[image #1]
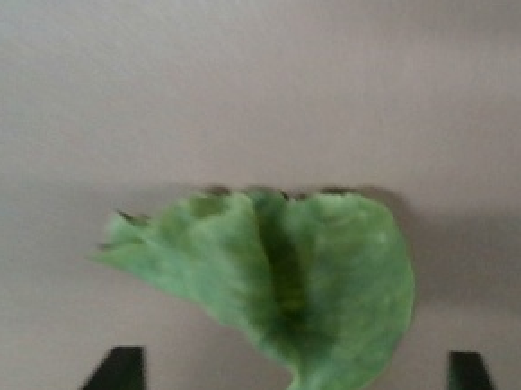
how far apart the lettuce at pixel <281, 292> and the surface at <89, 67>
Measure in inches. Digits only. 3.7
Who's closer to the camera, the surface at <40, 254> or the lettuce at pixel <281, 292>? lettuce at pixel <281, 292>
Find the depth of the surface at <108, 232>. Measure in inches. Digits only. 9.4
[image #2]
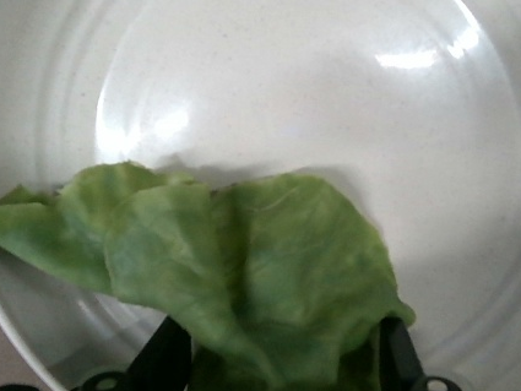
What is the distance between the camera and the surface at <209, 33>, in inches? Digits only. 5.7
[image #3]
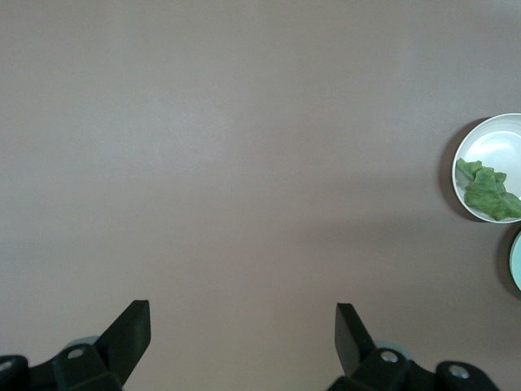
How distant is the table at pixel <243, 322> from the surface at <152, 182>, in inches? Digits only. 13.1
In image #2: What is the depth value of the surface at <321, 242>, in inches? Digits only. 5.2
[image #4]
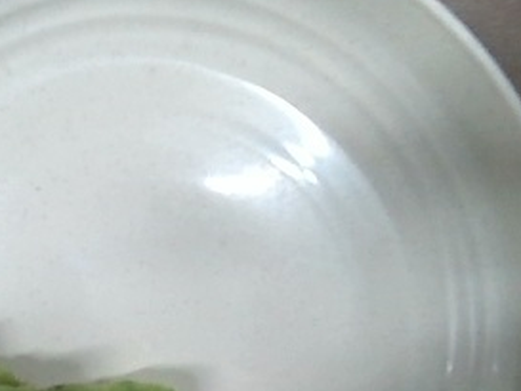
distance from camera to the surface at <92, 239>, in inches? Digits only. 6.9
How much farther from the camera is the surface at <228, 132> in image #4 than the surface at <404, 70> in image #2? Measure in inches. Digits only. 1.7
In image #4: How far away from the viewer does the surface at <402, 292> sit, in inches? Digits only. 7.5
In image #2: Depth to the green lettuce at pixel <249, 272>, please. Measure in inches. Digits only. 5.0
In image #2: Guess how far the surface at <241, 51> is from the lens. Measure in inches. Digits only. 5.7
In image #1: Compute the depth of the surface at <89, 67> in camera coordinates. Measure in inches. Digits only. 8.9
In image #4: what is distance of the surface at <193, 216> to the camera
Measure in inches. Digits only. 7.1
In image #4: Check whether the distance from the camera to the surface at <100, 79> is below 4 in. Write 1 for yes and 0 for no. 0
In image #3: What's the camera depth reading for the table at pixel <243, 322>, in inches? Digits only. 25.3
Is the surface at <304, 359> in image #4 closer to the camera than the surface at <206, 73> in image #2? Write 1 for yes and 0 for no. 0
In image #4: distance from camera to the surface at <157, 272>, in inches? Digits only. 7.1
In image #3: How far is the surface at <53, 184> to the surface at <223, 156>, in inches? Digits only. 13.4
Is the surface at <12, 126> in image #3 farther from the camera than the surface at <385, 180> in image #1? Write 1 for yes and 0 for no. 1
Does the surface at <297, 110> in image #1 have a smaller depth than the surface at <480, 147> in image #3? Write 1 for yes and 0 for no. 1
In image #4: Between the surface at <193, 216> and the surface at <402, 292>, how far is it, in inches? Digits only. 2.2
